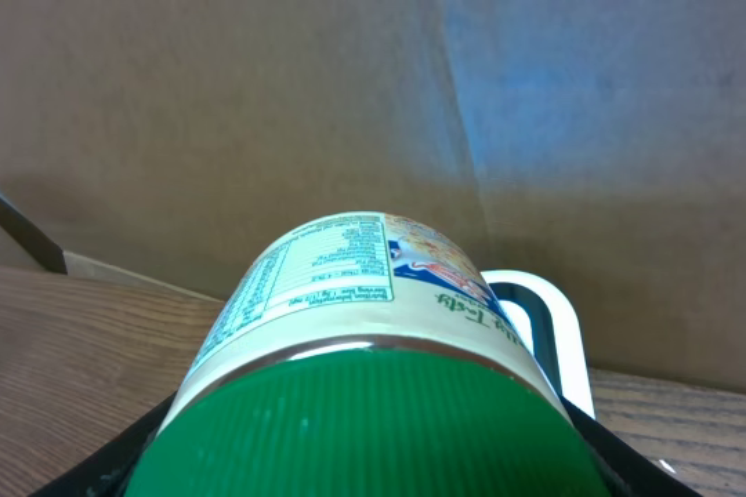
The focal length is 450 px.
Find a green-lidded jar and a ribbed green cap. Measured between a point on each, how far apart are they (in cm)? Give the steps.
Green-lidded jar: at (365, 391), depth: about 5.7 cm
Ribbed green cap: at (383, 423), depth: about 5.3 cm
Gap in the image plane: about 0.4 cm
Depth gap = 5.7 - 5.3 = 0.4 cm
Straight-line distance = sqrt(gap in the image plane^2 + depth gap^2) = sqrt(0.4^2 + 0.4^2) = 0.6 cm
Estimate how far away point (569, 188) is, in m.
0.164
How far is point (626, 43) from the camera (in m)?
0.123
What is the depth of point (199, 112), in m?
0.225
